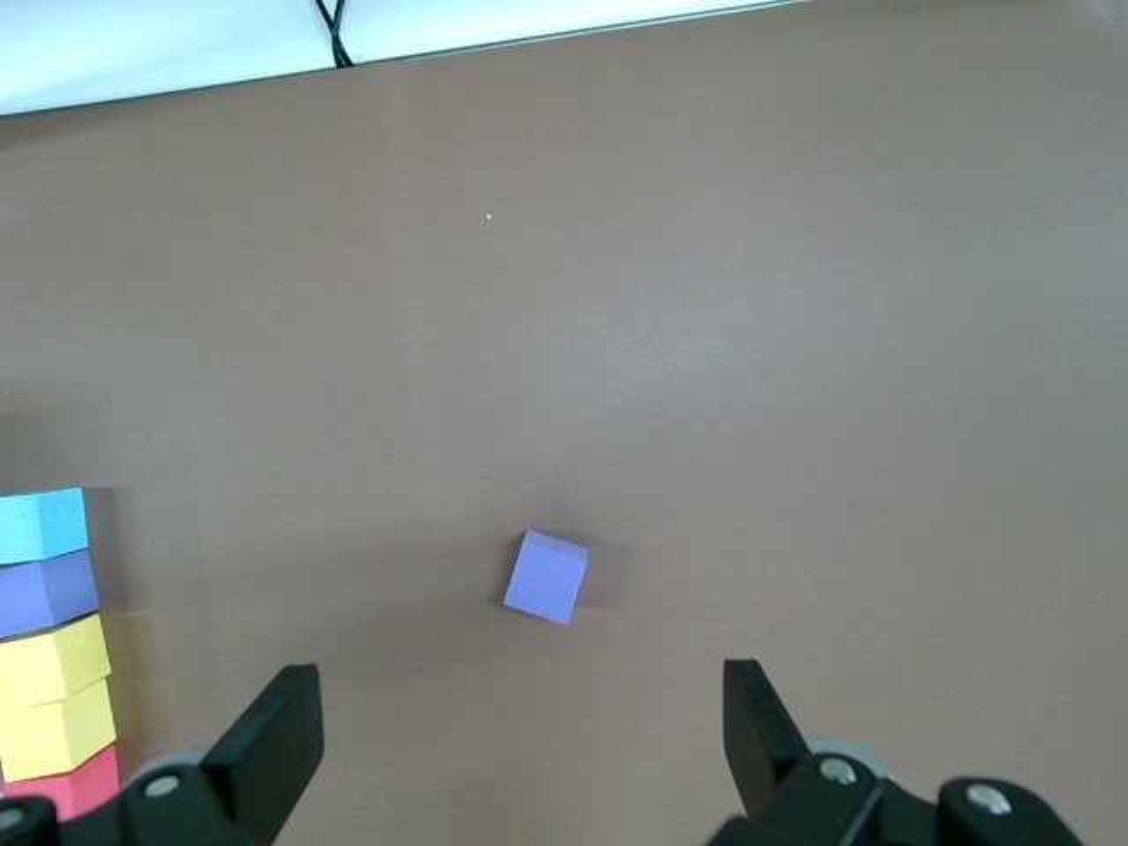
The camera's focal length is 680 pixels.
Could the gripper sweep through the whole right half of the photo and hit the light blue block at pixel [41, 524]? no
Counting pixel rows from the top of the image, which of the light blue block at pixel [41, 524] or the yellow block at pixel [44, 668] has the higher row index? the yellow block
Turned a quarter turn counterclockwise, would the yellow block at pixel [44, 668] sit above the purple block at pixel [550, 568] in the picture? no
Reading the picture upward from its lower edge, which comes last, the light blue block at pixel [41, 524] or the yellow block at pixel [44, 668]? the light blue block
If the photo were cut vertically halfway between the purple block at pixel [550, 568] and the light blue block at pixel [41, 524], would the purple block at pixel [550, 568] be on the left or right piece? right
